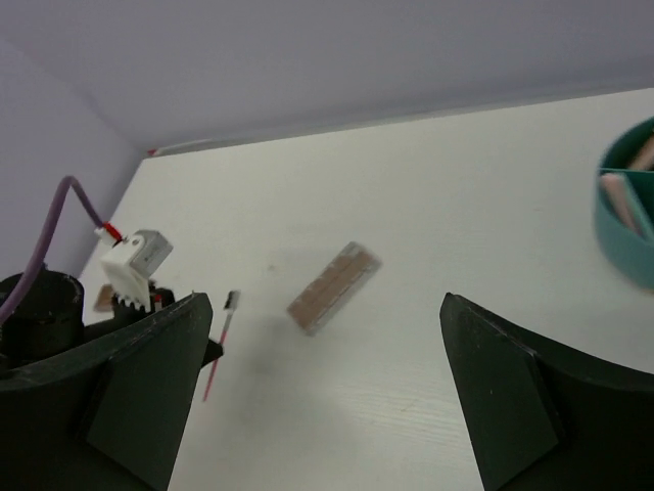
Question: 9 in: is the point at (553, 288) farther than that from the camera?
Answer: yep

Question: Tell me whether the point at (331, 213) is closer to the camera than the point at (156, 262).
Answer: nope

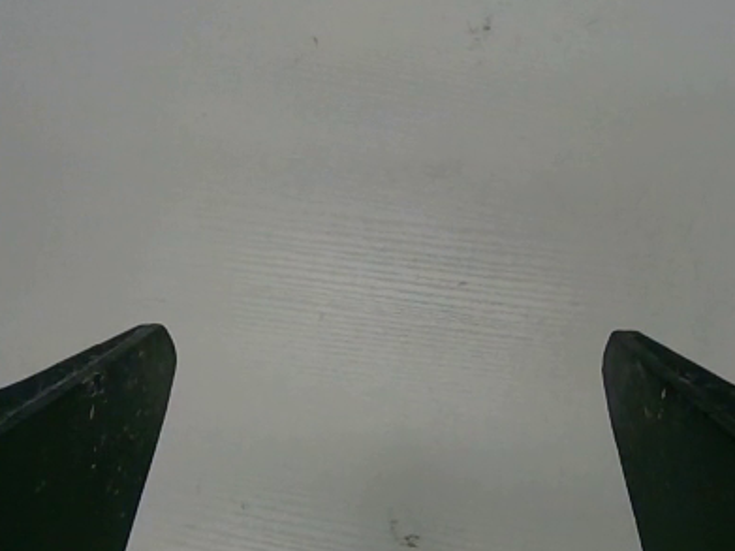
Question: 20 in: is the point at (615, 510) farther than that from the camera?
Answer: nope

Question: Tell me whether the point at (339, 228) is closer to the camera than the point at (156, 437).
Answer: nope

